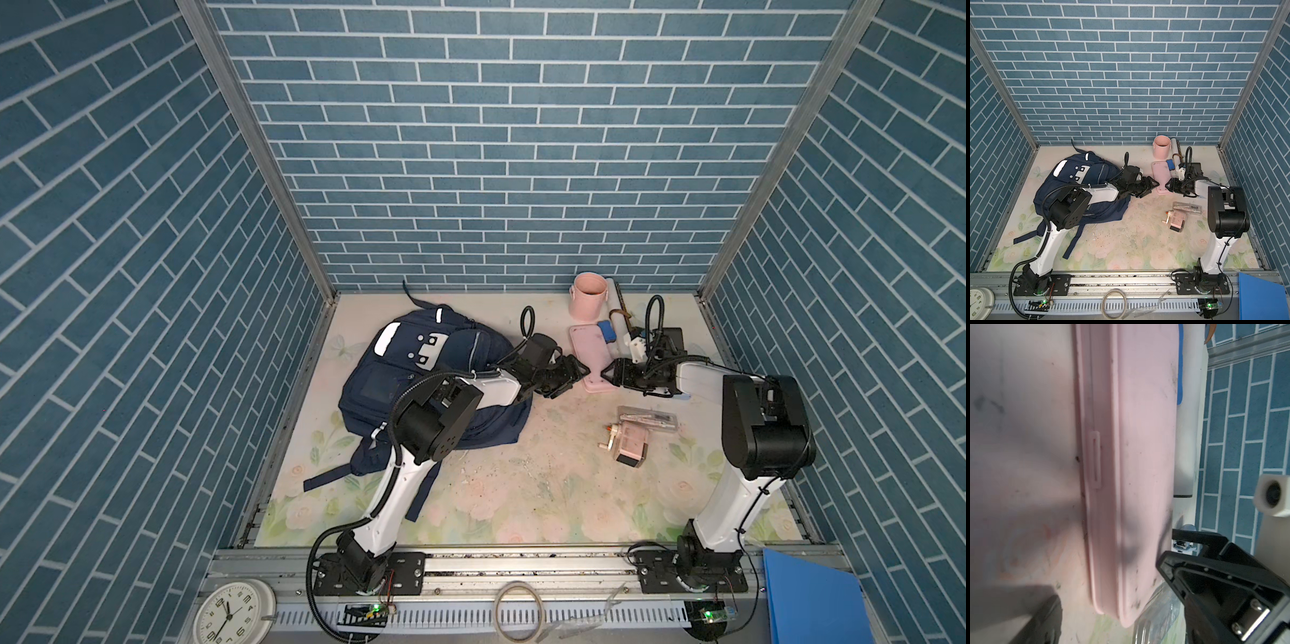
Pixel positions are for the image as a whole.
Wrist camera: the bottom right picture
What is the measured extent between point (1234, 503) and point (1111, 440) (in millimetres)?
502

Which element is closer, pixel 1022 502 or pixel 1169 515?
pixel 1022 502

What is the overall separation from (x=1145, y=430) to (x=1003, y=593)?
0.103 meters

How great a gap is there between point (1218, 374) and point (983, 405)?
57.5cm

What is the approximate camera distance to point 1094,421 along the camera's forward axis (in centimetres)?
9.1

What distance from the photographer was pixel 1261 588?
12.4 centimetres

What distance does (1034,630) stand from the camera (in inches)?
2.63

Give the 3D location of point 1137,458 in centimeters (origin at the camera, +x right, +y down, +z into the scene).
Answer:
(0.3, -1.3, 10.3)

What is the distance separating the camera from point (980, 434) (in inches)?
2.47

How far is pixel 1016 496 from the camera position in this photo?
0.072m

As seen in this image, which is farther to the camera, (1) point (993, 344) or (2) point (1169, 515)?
(2) point (1169, 515)

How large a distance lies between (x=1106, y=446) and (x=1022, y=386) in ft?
0.134

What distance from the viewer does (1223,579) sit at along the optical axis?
135 mm

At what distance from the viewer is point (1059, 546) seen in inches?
3.58

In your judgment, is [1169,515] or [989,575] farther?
[1169,515]

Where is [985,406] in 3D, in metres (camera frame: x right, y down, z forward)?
(-0.052, -0.026, 0.064)

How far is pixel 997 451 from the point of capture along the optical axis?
2.63 inches
